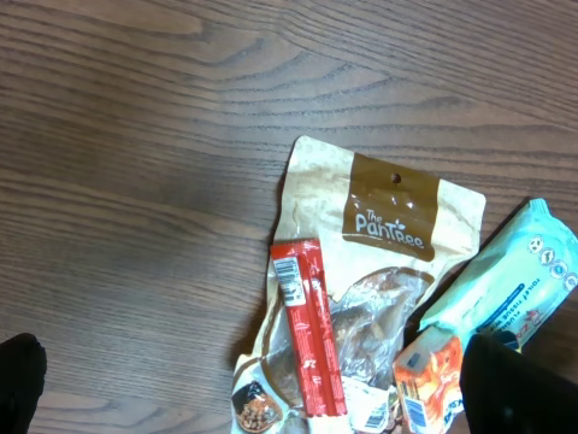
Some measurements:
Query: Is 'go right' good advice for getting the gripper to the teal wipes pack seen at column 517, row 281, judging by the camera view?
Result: yes
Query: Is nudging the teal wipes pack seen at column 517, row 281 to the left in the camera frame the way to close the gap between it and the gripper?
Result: yes
